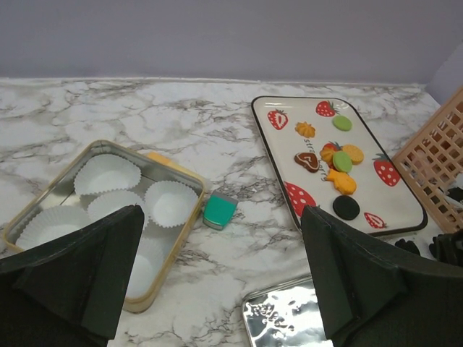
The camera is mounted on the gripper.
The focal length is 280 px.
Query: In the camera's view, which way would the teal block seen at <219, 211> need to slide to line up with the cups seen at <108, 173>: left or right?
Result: Left
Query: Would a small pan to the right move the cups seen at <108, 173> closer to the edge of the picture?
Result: Yes
